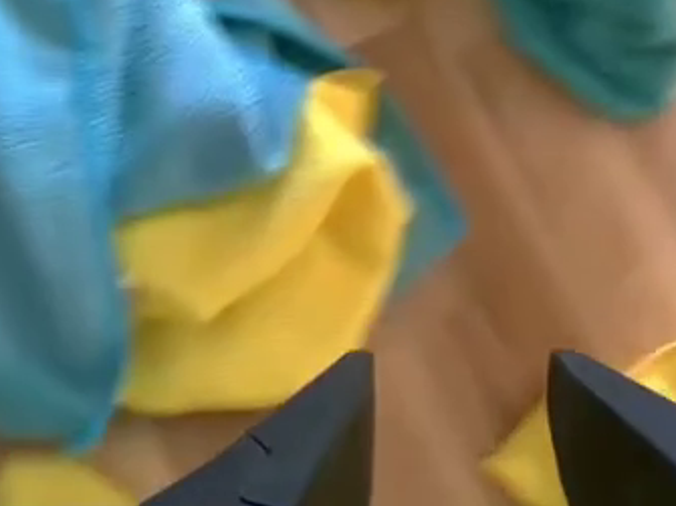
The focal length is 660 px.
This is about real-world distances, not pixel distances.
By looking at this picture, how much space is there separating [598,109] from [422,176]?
0.084m

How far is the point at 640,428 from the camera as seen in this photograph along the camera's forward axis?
7.2 cm

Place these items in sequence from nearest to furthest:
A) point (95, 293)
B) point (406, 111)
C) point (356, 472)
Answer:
point (356, 472)
point (95, 293)
point (406, 111)

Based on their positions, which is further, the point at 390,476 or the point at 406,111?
the point at 406,111

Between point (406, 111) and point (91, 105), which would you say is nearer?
point (91, 105)

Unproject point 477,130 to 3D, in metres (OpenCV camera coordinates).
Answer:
(0.059, -0.052, 0.270)

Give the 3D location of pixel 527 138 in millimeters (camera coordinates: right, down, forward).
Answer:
(80, -49, 269)

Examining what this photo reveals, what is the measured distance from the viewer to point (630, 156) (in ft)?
0.876

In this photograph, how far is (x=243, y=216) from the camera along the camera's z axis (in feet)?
0.688

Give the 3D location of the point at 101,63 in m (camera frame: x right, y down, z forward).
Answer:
(-0.071, -0.058, 0.210)

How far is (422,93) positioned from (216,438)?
0.526 ft

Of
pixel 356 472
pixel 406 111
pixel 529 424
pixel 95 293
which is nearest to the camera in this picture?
pixel 356 472

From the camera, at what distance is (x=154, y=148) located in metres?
0.204

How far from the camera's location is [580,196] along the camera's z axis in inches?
10.40

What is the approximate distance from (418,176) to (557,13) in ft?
0.288

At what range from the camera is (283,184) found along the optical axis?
20.9cm

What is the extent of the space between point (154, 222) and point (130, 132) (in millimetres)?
28

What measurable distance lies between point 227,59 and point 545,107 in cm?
13.7

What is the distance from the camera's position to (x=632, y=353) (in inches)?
9.90

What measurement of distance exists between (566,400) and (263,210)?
134 mm

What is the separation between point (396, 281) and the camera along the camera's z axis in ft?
0.812

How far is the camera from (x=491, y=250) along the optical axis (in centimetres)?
26.0
